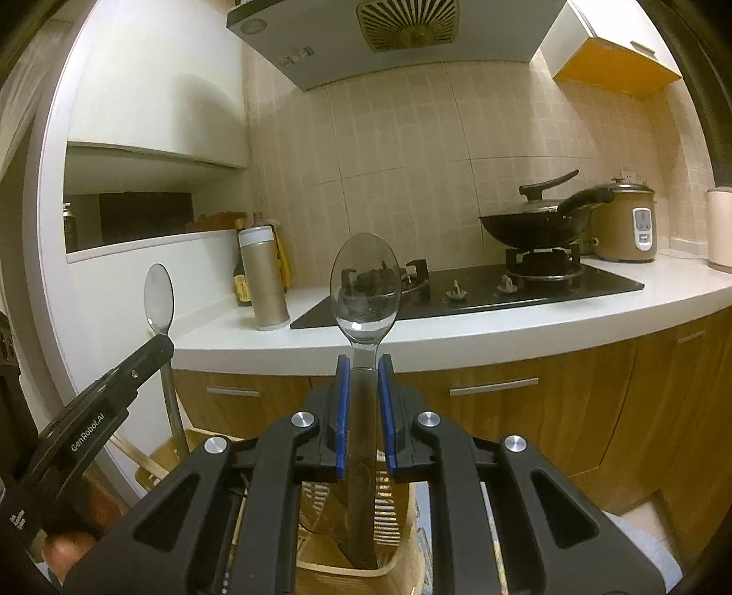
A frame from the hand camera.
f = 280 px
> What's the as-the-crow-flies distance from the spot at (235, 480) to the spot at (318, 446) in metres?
Looks like 0.027 m.
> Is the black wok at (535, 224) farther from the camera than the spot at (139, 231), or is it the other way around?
The spot at (139, 231) sits farther back.
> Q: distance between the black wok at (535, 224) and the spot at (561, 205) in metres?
About 0.082 m.
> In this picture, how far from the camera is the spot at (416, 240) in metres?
Roughly 0.924 m.
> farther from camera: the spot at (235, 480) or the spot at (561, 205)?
The spot at (561, 205) is the farther one.
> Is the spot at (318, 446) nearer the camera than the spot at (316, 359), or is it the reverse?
Should be the spot at (318, 446).
